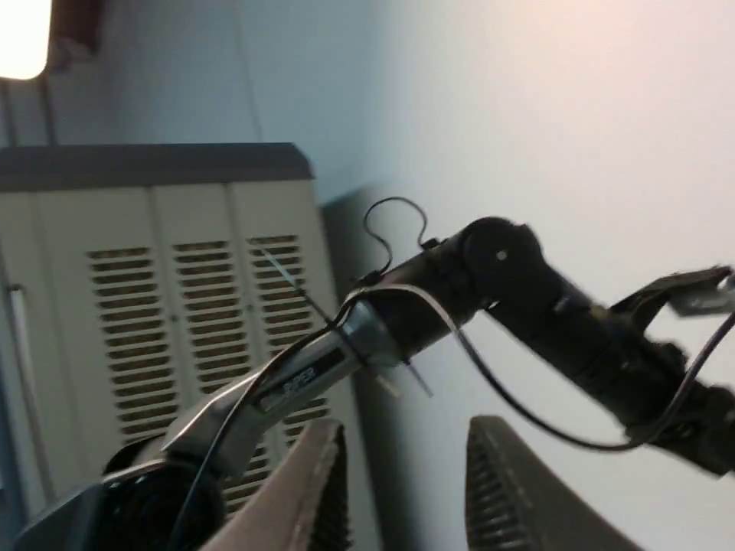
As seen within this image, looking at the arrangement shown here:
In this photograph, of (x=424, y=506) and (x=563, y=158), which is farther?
(x=424, y=506)

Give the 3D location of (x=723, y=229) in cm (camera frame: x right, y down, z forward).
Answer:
(32.0, -4.1, 62.2)

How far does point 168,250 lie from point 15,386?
29.9cm

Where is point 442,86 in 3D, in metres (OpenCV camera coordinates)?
(0.104, -0.263, 0.970)

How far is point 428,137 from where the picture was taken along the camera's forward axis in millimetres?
1020

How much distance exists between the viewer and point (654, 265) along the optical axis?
69.4 cm

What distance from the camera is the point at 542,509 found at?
83 millimetres

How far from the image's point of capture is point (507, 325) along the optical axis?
0.451m

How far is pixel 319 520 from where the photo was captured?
3.39 inches

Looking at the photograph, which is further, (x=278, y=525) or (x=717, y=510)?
(x=717, y=510)

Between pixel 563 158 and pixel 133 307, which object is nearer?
pixel 563 158

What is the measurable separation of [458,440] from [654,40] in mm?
669

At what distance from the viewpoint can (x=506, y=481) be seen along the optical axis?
0.298 feet

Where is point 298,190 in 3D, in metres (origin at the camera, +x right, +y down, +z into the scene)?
(-0.124, -0.152, 1.252)

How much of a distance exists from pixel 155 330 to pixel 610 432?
2.294 ft

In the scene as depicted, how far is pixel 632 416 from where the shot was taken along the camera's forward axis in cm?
47.2

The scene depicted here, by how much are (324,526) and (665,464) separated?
0.736 m

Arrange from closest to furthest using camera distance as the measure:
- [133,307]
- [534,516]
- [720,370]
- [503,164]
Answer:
[534,516] → [720,370] → [503,164] → [133,307]

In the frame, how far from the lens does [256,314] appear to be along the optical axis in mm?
1179

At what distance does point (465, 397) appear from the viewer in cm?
106.3

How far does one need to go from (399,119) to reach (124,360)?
0.567 metres

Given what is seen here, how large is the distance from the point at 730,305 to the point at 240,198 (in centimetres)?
86.5

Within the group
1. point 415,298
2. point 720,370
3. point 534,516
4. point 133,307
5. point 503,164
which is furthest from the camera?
point 133,307
